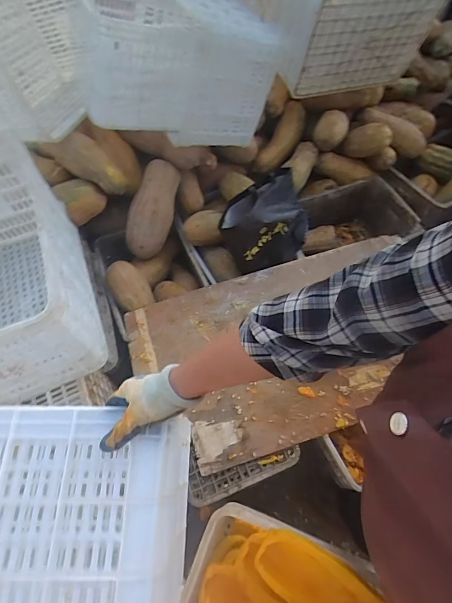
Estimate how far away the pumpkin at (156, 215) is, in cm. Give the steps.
Edges: (168, 162), (136, 258)
Physical span ≈ 37.7 cm
Span in pixels = sqrt((168 - 136)^2 + (258 - 162)^2) = 101 px
Focal length ≈ 330 px
Depth = focal length * physical span / span in pixels = 330 * 37.7 / 101 = 123.2 cm
